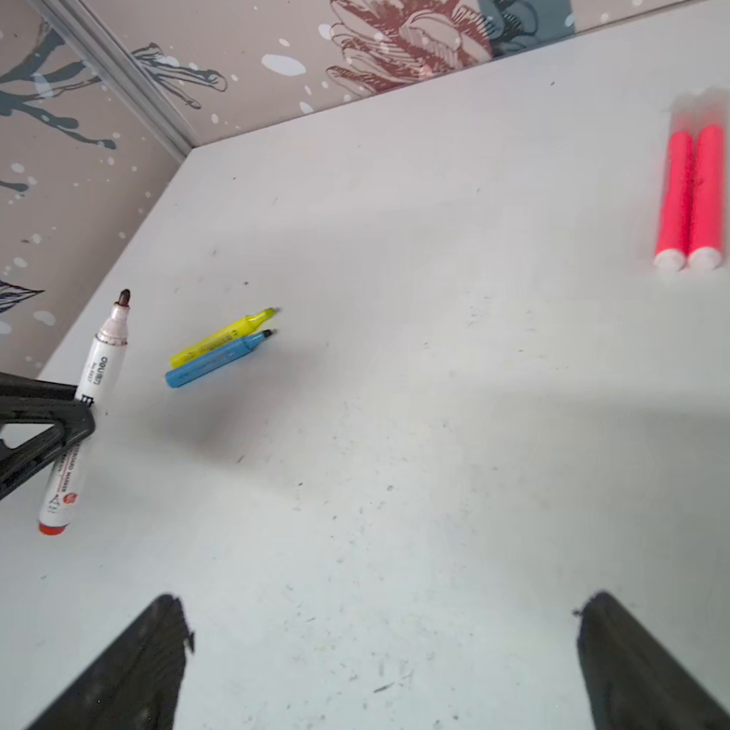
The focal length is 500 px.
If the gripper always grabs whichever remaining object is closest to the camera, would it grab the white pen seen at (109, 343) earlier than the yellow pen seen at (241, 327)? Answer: Yes
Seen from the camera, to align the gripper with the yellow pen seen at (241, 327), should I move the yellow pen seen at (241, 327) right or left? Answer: Right
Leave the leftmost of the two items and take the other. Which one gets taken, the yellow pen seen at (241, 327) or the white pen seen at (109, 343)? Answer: The yellow pen
